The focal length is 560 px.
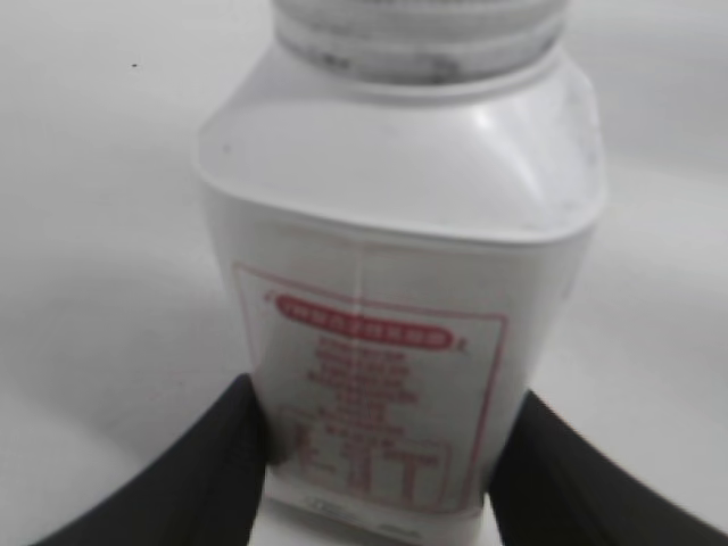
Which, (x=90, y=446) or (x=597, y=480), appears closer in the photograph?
(x=597, y=480)

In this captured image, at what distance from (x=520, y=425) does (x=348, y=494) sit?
35mm

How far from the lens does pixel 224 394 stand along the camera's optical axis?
0.107 metres

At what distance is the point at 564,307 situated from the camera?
0.178m

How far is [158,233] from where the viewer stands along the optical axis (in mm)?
195

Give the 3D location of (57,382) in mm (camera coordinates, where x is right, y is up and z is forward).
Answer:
(-81, -34, 149)

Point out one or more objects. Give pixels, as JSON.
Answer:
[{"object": "bottle", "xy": [393, 295]}]

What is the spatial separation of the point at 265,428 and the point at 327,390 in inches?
1.01

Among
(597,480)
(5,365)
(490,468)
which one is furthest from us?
(5,365)

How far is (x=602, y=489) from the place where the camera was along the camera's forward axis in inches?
3.05

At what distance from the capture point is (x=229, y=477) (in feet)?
0.299

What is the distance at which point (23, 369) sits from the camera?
0.152m

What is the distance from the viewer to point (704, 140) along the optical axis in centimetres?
26.0

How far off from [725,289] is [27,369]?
21.5 cm

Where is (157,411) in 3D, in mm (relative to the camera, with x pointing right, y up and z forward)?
(-53, -40, 145)

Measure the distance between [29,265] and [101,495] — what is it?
3.41 inches

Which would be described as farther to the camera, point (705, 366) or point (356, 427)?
point (705, 366)

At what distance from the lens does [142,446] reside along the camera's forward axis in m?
0.138
